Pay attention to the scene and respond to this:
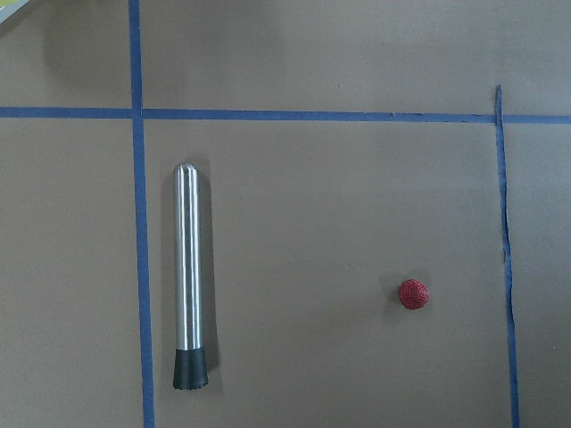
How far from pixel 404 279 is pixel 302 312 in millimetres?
119

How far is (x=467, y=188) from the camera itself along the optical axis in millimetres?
472

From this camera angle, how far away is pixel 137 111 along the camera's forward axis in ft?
1.307

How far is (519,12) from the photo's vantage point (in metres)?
0.496

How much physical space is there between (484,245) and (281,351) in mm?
259

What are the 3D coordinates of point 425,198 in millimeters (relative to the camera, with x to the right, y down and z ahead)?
(154, -20, 460)

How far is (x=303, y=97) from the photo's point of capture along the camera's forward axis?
1.425 feet

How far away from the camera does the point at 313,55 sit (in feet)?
1.437

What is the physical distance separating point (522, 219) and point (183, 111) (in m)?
0.401

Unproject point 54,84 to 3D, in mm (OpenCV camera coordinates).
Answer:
(-214, -122, 383)

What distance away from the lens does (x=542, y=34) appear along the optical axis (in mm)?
502

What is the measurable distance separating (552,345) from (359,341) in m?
0.244

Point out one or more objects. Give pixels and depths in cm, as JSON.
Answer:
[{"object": "steel muddler", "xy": [189, 276], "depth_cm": 38.6}]

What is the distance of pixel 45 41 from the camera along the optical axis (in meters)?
0.382

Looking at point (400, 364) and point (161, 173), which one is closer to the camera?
point (161, 173)

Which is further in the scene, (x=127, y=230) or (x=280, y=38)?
(x=280, y=38)

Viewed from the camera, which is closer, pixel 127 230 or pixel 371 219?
pixel 127 230

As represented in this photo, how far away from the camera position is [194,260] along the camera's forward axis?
38.9cm
